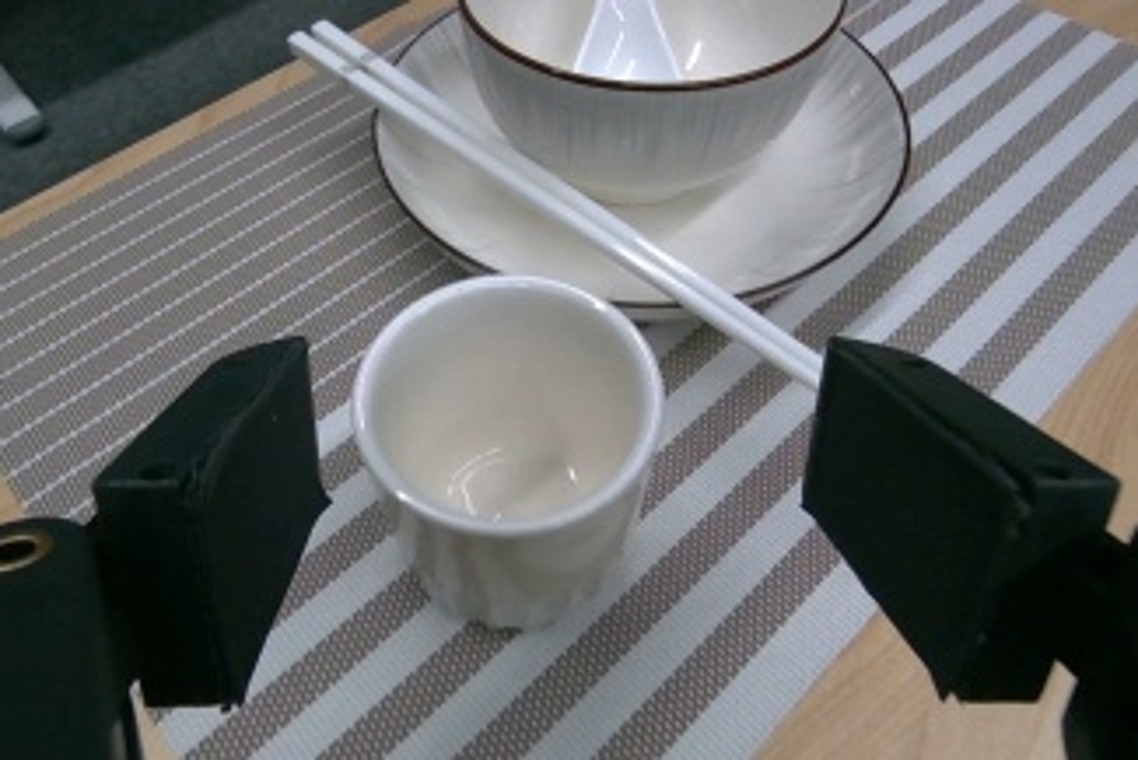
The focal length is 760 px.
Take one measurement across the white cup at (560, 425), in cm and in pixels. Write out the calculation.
Real size ≈ 6.0 cm
Endpoints: (390, 503), (661, 380)
Size in the image = √((661 − 390)² + (503 − 380)²) = 298 px
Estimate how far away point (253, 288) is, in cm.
26.6
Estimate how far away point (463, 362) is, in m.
0.194
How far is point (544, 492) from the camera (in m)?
0.218
